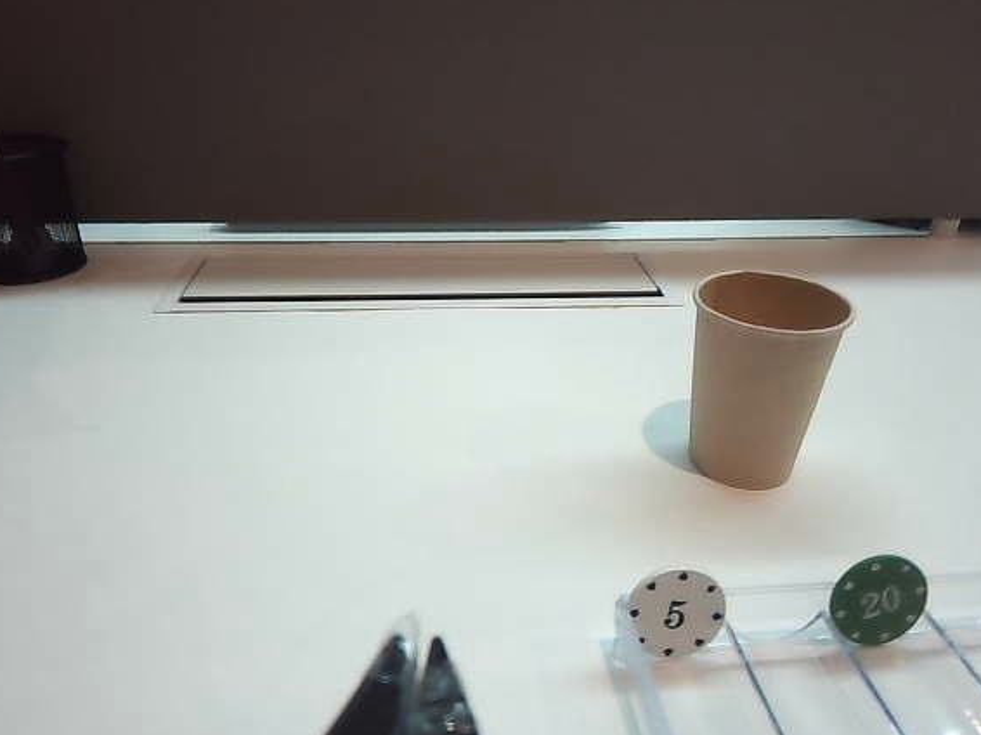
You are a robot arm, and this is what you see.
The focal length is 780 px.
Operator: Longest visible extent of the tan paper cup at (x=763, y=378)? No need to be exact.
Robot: Roughly 11 centimetres.
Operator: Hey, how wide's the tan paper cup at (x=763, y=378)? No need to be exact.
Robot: Roughly 6 centimetres.
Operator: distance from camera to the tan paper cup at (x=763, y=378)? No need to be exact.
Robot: Roughly 36 centimetres.
